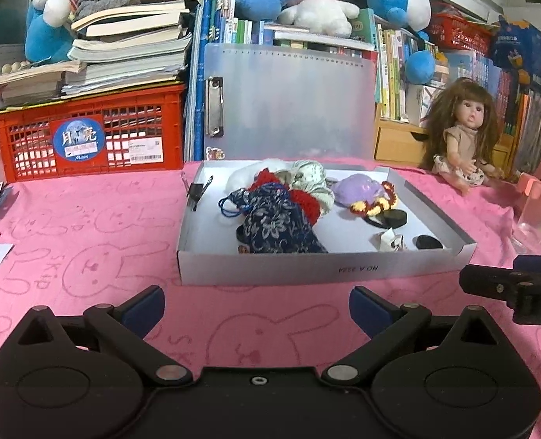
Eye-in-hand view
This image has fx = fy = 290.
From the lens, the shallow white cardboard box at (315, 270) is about 23.9 centimeters away.
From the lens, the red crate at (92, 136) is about 42.0 centimeters away.
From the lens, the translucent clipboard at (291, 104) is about 48.8 centimeters away.
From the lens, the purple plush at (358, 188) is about 36.7 centimeters away.
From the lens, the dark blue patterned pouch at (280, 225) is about 25.4 centimeters away.
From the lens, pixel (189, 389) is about 5.4 centimeters away.
